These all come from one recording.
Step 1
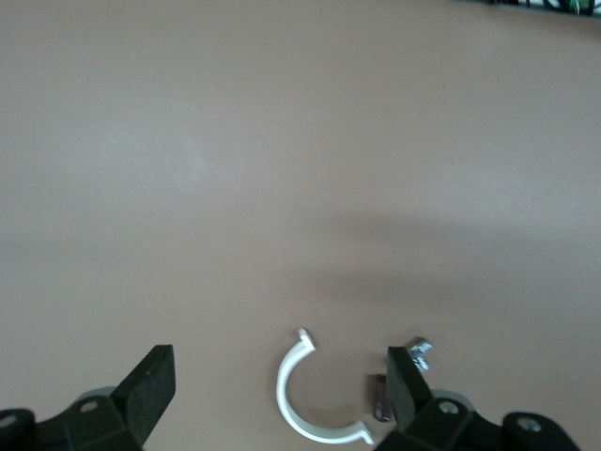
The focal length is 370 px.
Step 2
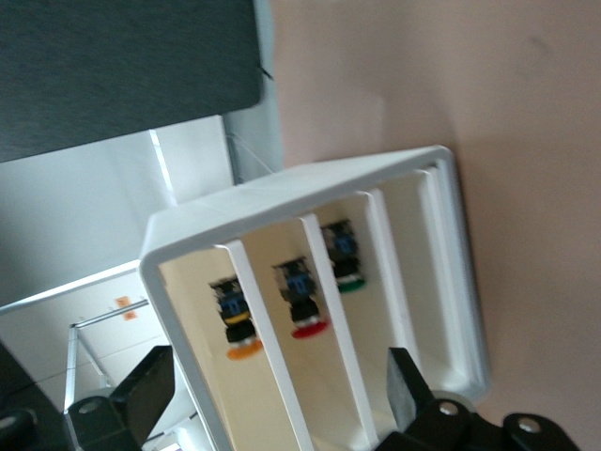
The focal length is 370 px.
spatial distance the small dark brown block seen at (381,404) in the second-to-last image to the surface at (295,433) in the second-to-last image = 14 cm
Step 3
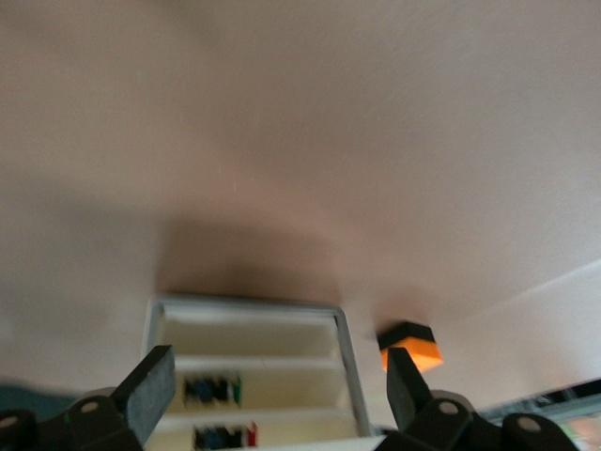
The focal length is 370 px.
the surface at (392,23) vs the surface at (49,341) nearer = The surface at (392,23)
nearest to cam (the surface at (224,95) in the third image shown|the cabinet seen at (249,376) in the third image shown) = The surface at (224,95) in the third image shown
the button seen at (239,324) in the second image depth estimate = 35 cm
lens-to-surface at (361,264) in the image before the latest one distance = 41 cm
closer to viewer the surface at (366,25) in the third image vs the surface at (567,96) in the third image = The surface at (366,25) in the third image
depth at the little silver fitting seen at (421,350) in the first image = 53 cm
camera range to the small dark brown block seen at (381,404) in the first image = 53 cm
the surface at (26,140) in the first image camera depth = 50 cm
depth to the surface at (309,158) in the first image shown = 51 cm
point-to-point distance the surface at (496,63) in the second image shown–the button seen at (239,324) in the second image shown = 31 cm
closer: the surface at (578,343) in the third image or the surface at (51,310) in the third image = The surface at (51,310) in the third image
